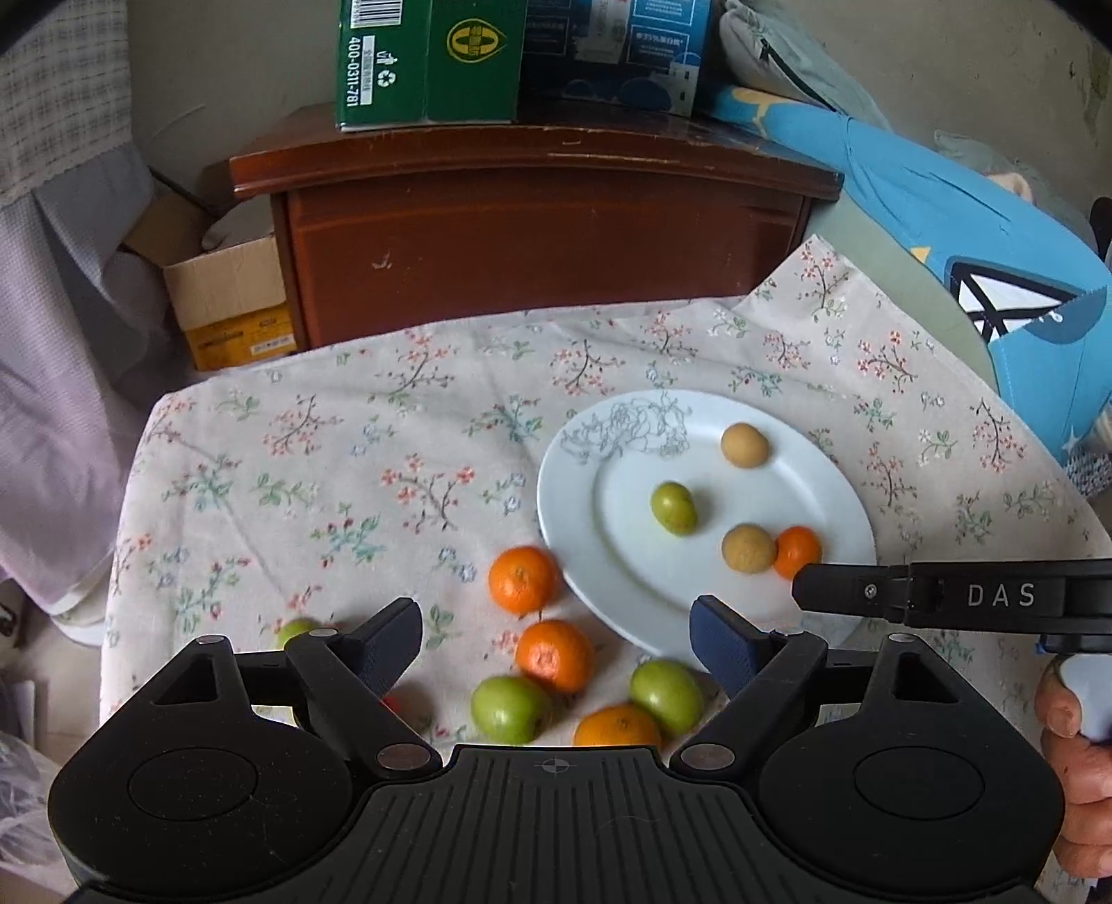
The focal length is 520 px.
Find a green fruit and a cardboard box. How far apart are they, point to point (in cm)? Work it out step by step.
Green fruit: at (672, 507), depth ≈ 27.3 cm
Cardboard box: at (230, 298), depth ≈ 40.1 cm
Offset in the image plane ≈ 41.8 cm
Depth offset = 40.1 − 27.3 = 12.8 cm
Distance = √(offset in the image plane² + depth offset²) = √(41.8² + 12.8²) = 43.7 cm
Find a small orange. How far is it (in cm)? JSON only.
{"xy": [798, 551], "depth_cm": 24.7}
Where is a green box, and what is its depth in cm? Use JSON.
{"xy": [431, 62], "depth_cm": 22.8}
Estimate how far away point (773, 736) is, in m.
0.065
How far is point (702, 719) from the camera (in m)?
0.209
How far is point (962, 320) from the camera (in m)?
0.293
